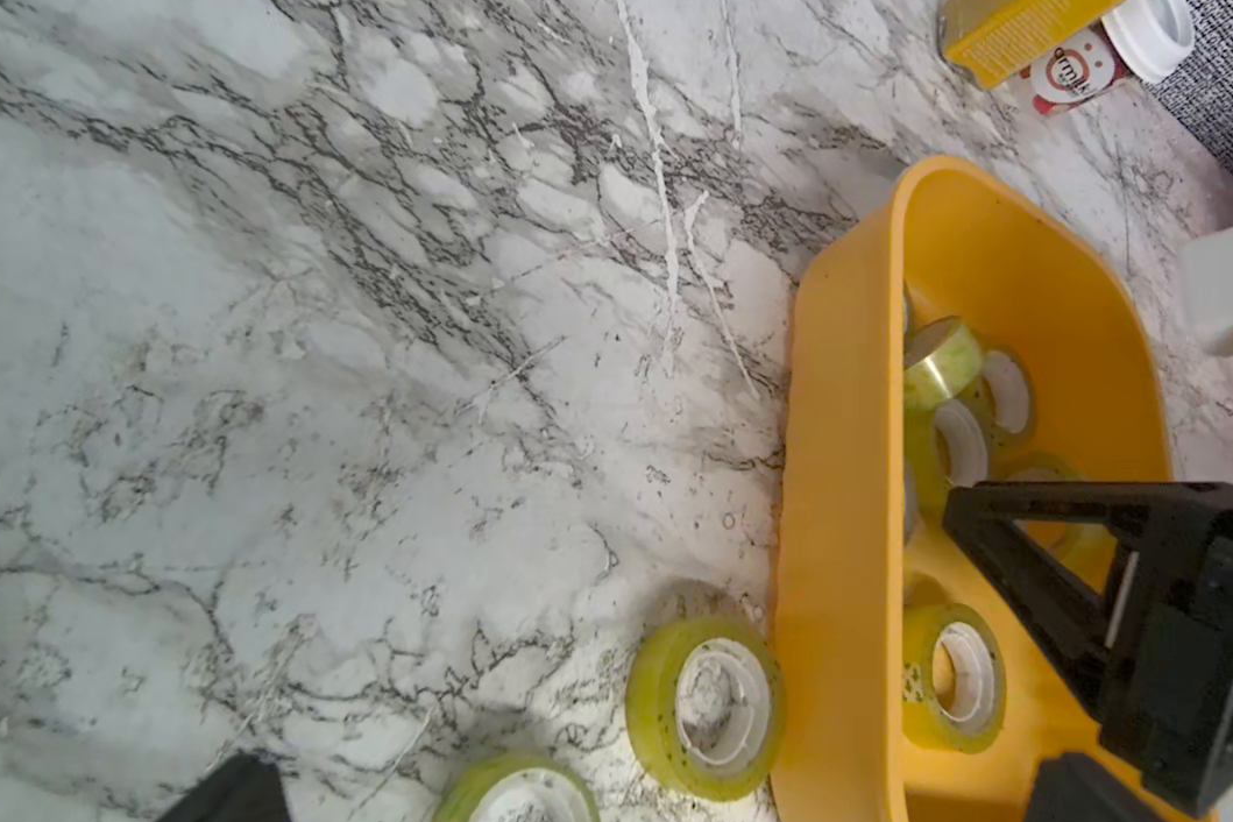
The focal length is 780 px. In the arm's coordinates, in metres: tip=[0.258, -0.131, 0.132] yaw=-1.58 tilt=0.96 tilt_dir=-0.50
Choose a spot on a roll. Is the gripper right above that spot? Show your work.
Roll: pixel (707, 704)
Where the gripper would land: (366, 718)
Offset right in the picture ~ 0.102 m
Offset up in the picture ~ -0.001 m
Picture right, in the arm's axes = (cos(yaw), sin(yaw)) = (cos(-1.58), sin(-1.58)) = (-0.009, -1.000)
Picture up, in the arm's axes = (-sin(yaw), cos(yaw)) = (1.000, -0.009)
Move = offset right * picture right + offset up * picture up = 0.102 * (-0.009, -1.000) + (-0.001) * (1.000, -0.009) = (-0.002, -0.102) m
Goal = tip + move = (0.258, -0.131) + (-0.002, -0.102) = (0.256, -0.233) m
Distance to move = sqrt((-0.002)**2 + (-0.102)**2) = 0.102 m
Lined up (within 0.02 m)? 0.102 >= 0.02, so no
